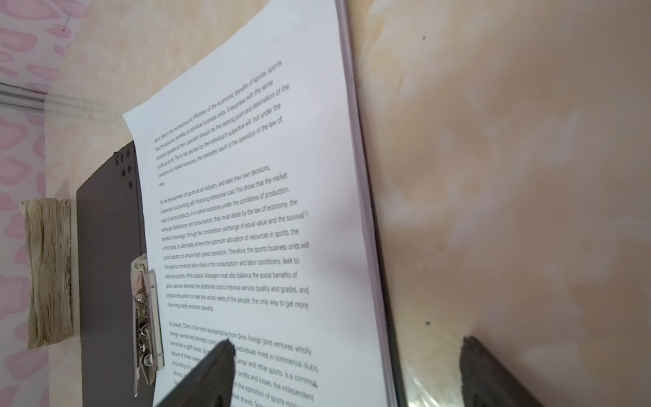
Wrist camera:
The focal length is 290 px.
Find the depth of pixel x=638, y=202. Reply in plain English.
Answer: Looks like 2.6 inches.
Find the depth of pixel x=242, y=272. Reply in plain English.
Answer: Looks like 6.6 inches.
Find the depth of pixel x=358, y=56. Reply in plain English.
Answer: Looks like 4.8 inches.
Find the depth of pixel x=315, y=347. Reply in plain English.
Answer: Looks like 5.2 inches.
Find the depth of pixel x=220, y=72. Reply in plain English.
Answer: Looks like 7.3 inches.
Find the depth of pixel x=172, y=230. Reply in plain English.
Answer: Looks like 8.6 inches.
